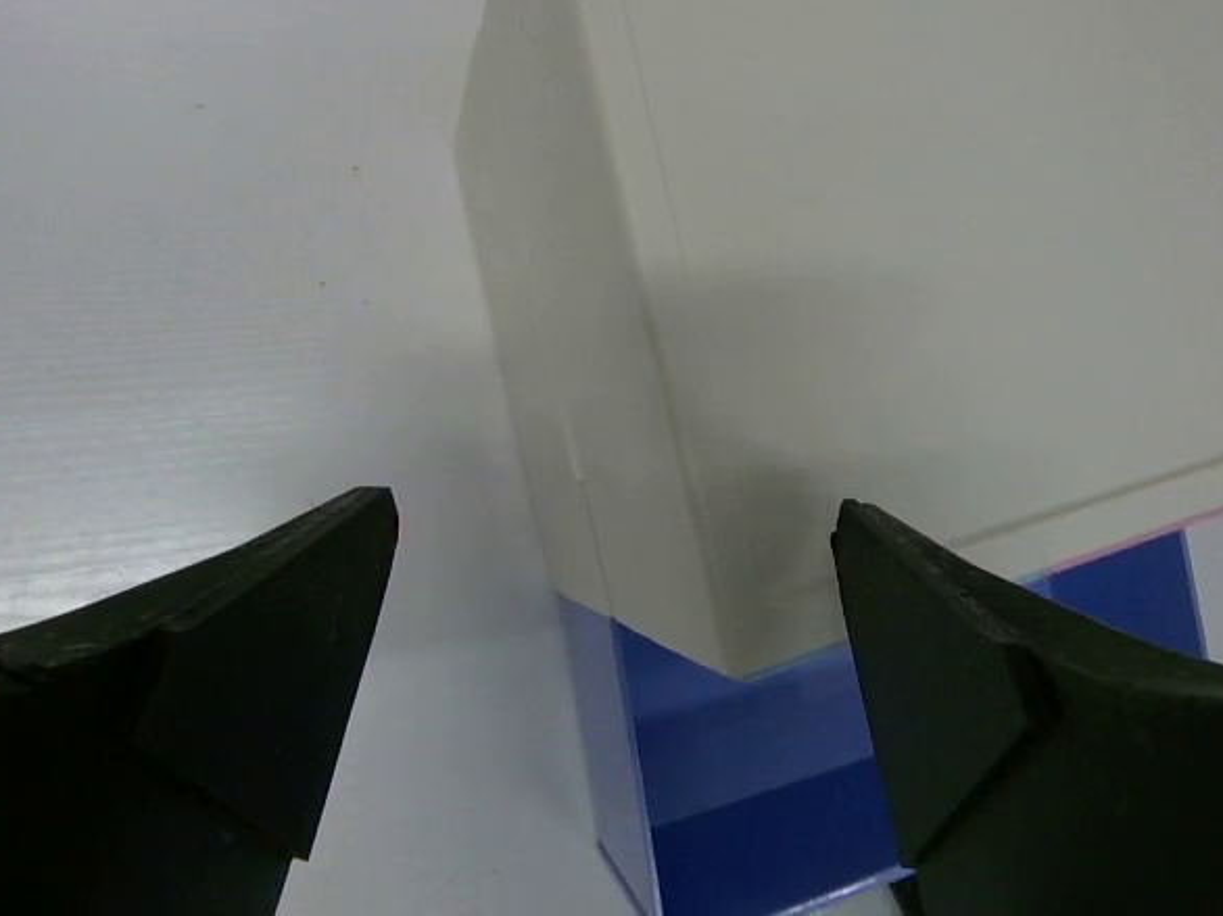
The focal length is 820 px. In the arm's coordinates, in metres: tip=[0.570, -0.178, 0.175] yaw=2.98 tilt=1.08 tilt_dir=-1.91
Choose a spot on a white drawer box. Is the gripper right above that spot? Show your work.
White drawer box: at (915, 215)
Where the gripper would land: (486, 538)
Error right in the picture ≈ 0.063 m
Error up in the picture ≈ 0.063 m
Picture right, in the arm's axes = (cos(yaw), sin(yaw)) = (cos(2.98), sin(2.98)) = (-0.987, 0.161)
Picture up, in the arm's axes = (-sin(yaw), cos(yaw)) = (-0.161, -0.987)
Move = error right × picture right + error up × picture up = 0.063 × (-0.987, 0.161) + 0.063 × (-0.161, -0.987) = (-0.072, -0.052) m
Goal = tip + move = (0.570, -0.178) + (-0.072, -0.052) = (0.498, -0.230) m
Length of the move = √((-0.072)² + (-0.052)²) = 0.089 m
Lined up (within 0.02 m)? 0.089 ≥ 0.02, so no
